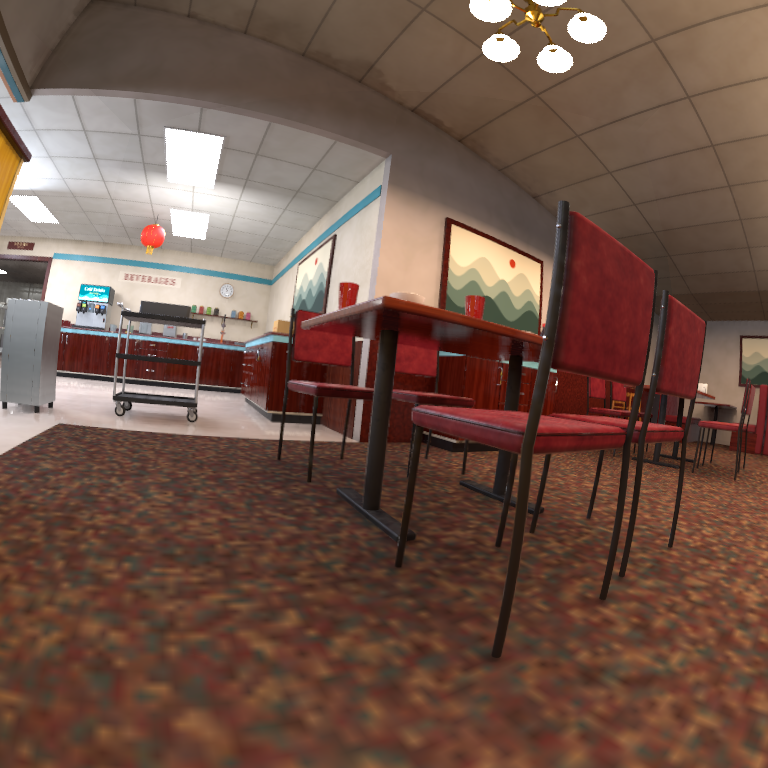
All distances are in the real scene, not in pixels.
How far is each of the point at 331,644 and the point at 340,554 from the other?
41.9 centimetres

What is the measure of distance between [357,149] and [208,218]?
2.89 meters

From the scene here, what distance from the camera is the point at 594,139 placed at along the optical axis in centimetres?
264.5

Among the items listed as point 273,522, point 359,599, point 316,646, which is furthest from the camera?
point 273,522

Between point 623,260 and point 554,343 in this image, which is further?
point 623,260

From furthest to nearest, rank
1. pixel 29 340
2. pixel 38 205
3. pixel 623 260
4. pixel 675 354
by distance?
1. pixel 38 205
2. pixel 29 340
3. pixel 675 354
4. pixel 623 260

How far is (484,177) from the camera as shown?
356.5cm

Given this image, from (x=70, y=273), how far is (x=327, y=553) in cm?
760.3

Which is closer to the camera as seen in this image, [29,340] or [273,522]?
[273,522]

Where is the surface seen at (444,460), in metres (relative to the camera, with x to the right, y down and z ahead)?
(0.434, 0.549, 2.619)

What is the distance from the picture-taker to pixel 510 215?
3.77m

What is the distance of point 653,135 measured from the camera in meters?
2.23

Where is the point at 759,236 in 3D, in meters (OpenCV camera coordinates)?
(4.431, -1.741, 2.542)

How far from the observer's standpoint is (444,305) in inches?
131.07

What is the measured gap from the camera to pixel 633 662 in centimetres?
50.0

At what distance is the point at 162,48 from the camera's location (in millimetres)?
1860

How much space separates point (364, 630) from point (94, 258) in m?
7.80

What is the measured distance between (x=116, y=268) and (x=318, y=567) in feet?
24.06

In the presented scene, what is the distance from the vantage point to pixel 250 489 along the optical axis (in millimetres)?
1494

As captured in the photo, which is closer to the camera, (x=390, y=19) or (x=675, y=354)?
(x=675, y=354)

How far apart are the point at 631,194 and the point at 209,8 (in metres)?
4.67

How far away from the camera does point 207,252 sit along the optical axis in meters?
6.34

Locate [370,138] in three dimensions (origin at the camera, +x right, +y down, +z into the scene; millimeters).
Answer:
(-123, -2232, 2890)
